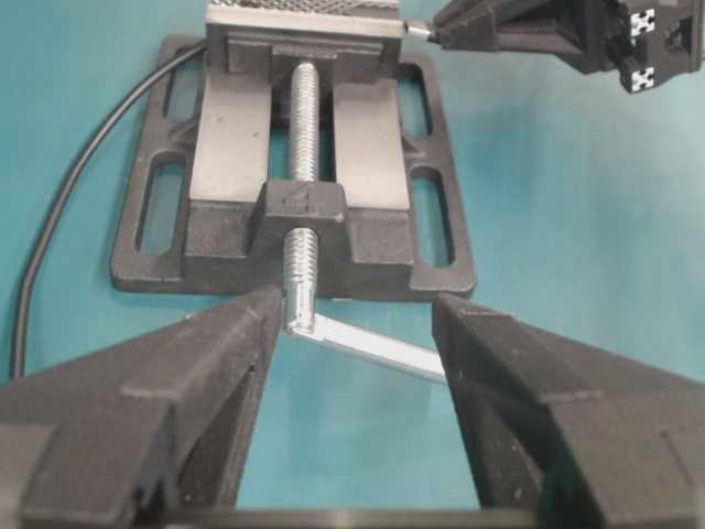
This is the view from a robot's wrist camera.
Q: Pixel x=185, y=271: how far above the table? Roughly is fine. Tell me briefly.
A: It's 0.02 metres up.
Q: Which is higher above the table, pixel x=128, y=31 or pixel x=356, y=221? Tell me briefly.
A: Pixel x=356, y=221 is higher.
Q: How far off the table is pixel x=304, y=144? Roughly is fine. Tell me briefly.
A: It's 0.05 metres up.
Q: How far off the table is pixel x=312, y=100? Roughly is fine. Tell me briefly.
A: Its height is 0.05 metres.
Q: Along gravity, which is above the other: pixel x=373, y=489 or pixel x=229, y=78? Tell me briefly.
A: Pixel x=229, y=78 is higher.
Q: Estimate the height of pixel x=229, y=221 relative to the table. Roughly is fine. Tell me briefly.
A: Its height is 0.03 metres.
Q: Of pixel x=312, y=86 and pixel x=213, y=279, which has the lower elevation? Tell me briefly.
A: It's pixel x=213, y=279.
